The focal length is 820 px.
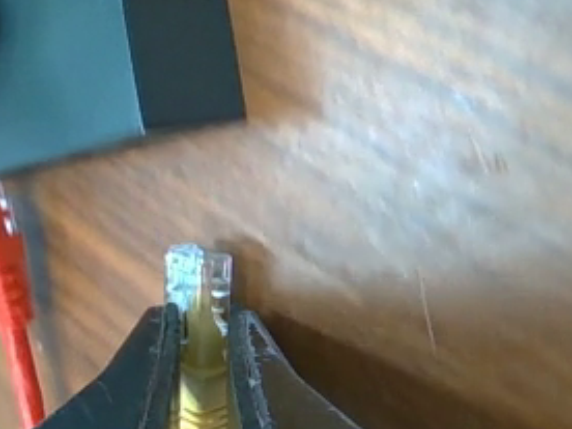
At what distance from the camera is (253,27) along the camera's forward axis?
14.2 cm

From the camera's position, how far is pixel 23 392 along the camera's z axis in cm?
18.5

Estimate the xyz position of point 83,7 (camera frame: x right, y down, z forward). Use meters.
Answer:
(-0.033, -0.034, 0.131)

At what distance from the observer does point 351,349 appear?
0.138m

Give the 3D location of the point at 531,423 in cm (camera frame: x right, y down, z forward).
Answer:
(3.5, 3.0, 12.0)

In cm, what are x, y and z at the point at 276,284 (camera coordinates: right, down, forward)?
(-0.2, 1.3, 14.7)

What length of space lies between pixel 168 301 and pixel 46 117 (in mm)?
39

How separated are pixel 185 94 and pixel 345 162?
28 millimetres

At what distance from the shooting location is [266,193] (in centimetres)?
14.6

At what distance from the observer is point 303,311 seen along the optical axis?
14.4 cm

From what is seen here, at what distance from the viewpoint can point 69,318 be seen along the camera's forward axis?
0.615ft

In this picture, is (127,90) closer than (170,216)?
Yes

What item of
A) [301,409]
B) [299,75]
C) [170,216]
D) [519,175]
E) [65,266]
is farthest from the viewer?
[65,266]

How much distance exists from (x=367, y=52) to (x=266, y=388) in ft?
0.186

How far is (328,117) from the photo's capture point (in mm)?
135

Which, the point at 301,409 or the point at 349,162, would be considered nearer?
the point at 301,409

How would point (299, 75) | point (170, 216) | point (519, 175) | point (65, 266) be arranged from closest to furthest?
point (519, 175)
point (299, 75)
point (170, 216)
point (65, 266)

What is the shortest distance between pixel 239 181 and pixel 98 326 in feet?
0.183

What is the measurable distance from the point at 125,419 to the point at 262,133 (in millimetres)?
68

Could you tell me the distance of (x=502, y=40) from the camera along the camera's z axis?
0.379 feet

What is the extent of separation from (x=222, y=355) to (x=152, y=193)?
0.040m

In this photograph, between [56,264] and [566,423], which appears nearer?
[566,423]

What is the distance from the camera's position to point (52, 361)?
19.4 centimetres
